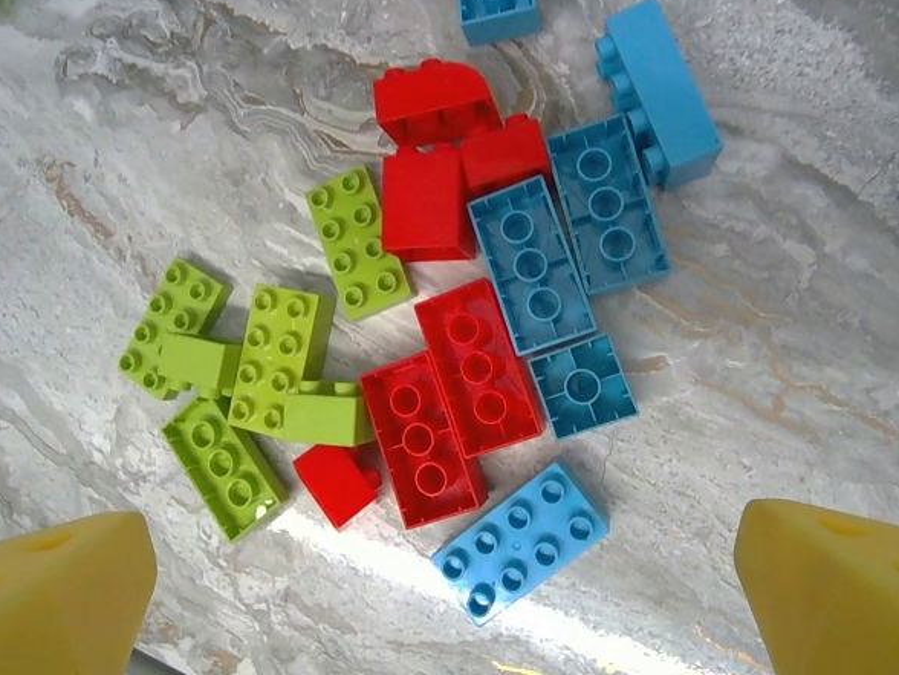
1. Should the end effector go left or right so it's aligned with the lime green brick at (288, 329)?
Left for the lime green brick at (288, 329).
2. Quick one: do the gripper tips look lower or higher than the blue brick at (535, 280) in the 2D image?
In the 2D image, the gripper tips appear lower than the blue brick at (535, 280).
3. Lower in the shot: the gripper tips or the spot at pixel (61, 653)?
The spot at pixel (61, 653) is lower in the shot.
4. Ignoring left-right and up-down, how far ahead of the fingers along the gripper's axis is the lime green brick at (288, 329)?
Approximately 16.1 cm.
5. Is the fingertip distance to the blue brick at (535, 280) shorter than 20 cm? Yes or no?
Yes.
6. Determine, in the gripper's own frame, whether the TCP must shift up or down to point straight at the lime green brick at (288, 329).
You'd move down.
